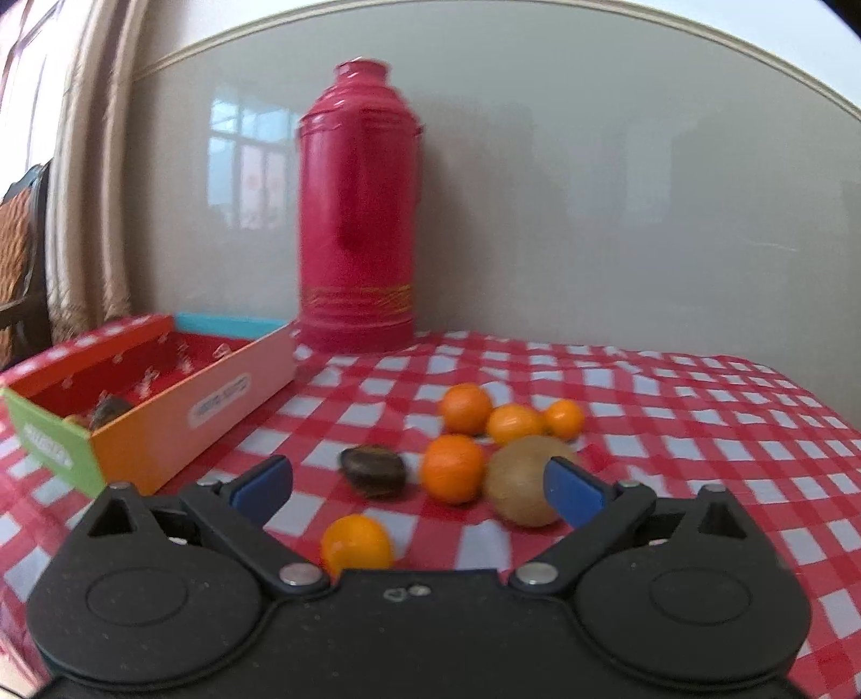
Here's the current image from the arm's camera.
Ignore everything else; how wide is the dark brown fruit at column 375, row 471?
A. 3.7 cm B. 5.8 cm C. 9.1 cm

A.

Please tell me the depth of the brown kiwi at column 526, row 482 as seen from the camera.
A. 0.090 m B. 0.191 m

B.

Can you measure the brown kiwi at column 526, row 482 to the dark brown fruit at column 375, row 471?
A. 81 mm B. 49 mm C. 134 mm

A.

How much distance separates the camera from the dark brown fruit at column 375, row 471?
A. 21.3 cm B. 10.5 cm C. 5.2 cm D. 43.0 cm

A.

